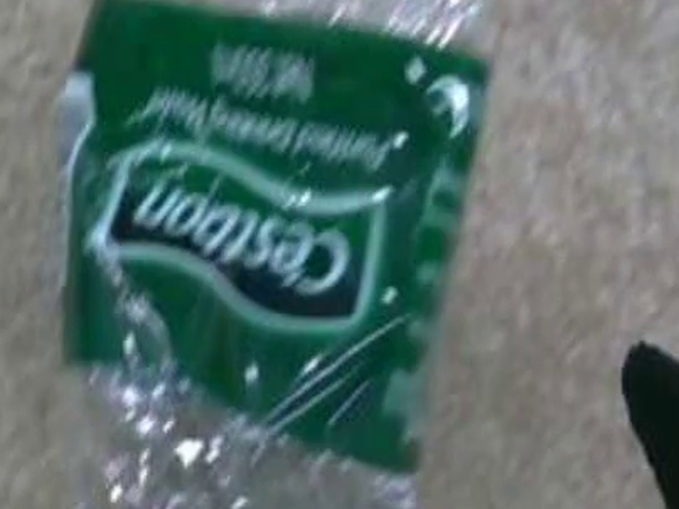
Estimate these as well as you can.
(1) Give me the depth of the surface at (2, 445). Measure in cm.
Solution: 14.1 centimeters
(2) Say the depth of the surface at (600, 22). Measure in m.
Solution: 0.187 meters
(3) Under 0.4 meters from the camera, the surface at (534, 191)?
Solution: yes
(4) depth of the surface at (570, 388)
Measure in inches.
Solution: 6.4 inches
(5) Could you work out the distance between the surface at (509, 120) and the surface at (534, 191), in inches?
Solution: 0.5 inches
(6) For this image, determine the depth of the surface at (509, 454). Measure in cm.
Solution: 15.8 centimeters
